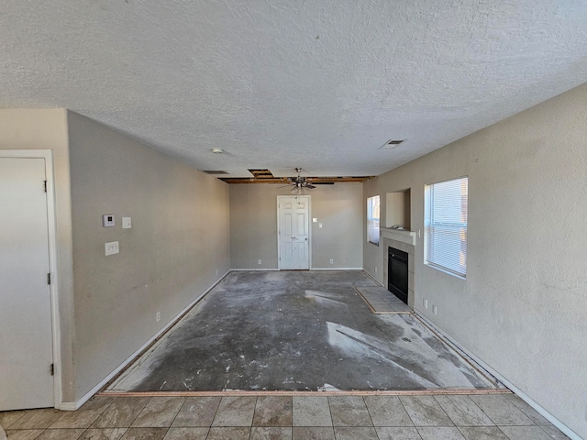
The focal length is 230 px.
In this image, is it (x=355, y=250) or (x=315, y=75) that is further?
(x=355, y=250)

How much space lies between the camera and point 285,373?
2305 millimetres

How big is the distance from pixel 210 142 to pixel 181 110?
0.84 meters

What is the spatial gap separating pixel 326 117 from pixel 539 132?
65.2 inches

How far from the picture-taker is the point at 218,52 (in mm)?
1194

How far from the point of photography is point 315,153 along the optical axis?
3227 mm

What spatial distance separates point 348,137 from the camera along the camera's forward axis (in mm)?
2539

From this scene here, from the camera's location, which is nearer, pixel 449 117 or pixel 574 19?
pixel 574 19

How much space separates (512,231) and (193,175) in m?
4.37

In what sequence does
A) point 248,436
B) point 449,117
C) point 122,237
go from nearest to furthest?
1. point 248,436
2. point 449,117
3. point 122,237

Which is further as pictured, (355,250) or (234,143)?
(355,250)

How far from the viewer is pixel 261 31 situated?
1.06 meters

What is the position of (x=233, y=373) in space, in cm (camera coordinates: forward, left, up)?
(231, 60, -152)

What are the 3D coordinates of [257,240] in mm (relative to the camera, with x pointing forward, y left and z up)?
(6633, 1032, -588)

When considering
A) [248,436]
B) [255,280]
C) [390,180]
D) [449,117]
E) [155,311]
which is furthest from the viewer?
[255,280]

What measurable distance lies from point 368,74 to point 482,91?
87 cm

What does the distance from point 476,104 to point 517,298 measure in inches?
65.6

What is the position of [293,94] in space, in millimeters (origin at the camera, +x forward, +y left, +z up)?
(1613, -3, 867)

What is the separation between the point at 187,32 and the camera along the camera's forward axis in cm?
106

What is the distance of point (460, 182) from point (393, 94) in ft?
5.76

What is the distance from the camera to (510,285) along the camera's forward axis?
207 centimetres

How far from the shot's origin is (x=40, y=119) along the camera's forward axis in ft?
6.04

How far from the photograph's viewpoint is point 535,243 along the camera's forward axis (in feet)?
6.08
